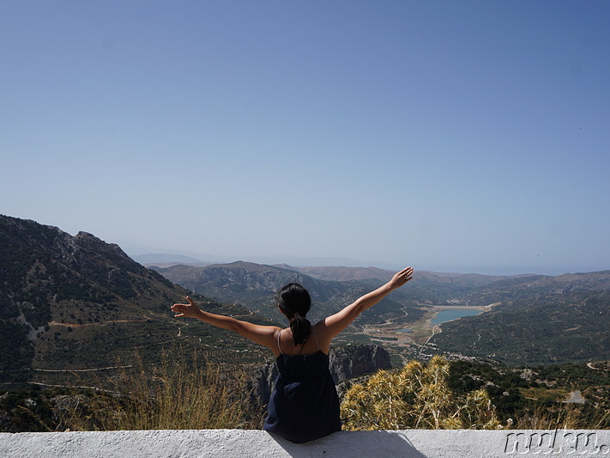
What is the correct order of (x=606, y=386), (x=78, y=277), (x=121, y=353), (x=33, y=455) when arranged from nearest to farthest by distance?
1. (x=33, y=455)
2. (x=606, y=386)
3. (x=121, y=353)
4. (x=78, y=277)

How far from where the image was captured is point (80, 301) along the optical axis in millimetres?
43875

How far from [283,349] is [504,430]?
1.62m

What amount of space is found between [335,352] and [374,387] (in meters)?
42.5

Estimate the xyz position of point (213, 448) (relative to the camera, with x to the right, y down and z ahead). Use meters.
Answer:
(-0.57, 1.37, 2.31)

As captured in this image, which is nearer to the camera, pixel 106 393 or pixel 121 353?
pixel 106 393

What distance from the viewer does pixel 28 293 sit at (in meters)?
41.7

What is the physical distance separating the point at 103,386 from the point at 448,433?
3.29m

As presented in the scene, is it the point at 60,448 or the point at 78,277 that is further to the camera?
the point at 78,277

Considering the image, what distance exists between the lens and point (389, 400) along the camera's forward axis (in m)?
4.16

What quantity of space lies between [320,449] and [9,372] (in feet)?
118

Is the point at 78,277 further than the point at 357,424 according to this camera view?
Yes

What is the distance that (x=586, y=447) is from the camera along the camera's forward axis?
236 centimetres

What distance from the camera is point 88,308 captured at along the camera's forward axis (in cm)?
4260

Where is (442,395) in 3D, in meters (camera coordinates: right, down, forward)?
(1.55, 1.88, 4.09)

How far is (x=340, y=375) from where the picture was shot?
4409 cm

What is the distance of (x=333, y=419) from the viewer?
8.19 ft

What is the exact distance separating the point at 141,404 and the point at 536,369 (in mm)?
26340

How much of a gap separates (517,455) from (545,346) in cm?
8840

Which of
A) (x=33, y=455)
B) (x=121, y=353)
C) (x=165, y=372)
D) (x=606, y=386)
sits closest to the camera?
(x=33, y=455)

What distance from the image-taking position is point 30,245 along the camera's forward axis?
167 ft

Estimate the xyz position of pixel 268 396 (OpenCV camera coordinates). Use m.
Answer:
(-2.85, 13.12, 28.83)

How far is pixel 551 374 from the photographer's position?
22025mm
